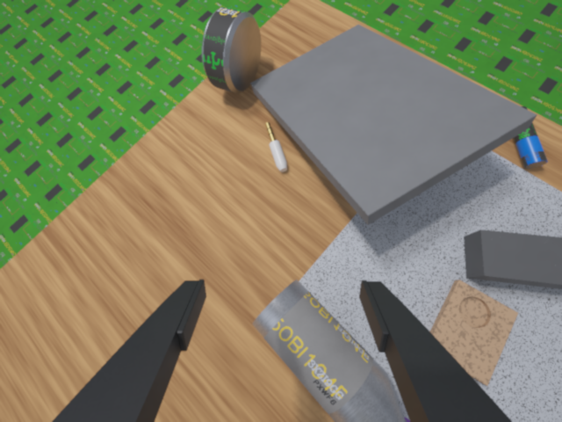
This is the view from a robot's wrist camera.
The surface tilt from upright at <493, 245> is 90°.
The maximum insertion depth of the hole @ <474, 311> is 0.5 cm.
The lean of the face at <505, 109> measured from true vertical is 73°.
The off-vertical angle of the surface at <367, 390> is 72°.
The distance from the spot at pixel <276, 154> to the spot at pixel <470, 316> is 24.9 cm.
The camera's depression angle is 72°.
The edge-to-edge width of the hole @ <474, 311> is 2.7 cm.
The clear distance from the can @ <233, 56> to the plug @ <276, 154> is 5.2 cm.
